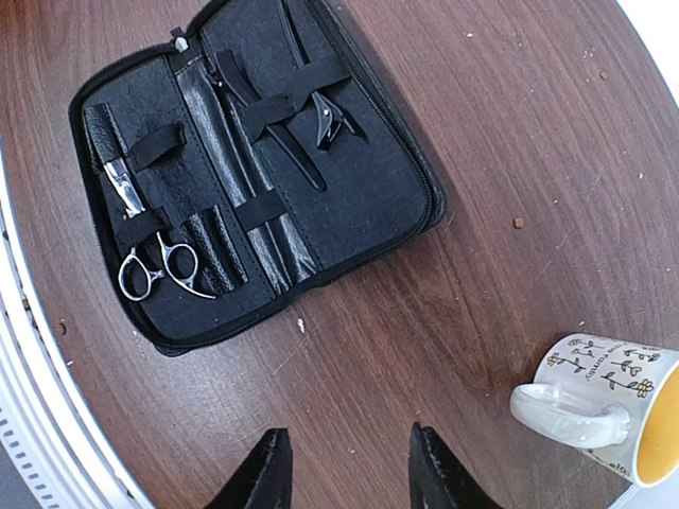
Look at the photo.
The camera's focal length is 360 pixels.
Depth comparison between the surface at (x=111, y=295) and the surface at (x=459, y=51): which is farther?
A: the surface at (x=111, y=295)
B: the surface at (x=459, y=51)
B

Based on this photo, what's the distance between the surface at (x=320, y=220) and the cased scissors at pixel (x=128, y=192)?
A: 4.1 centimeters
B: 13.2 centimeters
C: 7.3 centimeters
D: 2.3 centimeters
B

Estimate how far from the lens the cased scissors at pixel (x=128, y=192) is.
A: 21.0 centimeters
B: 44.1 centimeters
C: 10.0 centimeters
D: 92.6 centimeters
A

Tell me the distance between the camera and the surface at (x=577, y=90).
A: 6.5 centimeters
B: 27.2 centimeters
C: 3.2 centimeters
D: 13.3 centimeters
B

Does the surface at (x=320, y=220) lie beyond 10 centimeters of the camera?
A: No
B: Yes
B

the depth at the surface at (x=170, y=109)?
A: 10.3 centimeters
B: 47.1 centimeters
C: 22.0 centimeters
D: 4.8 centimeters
C

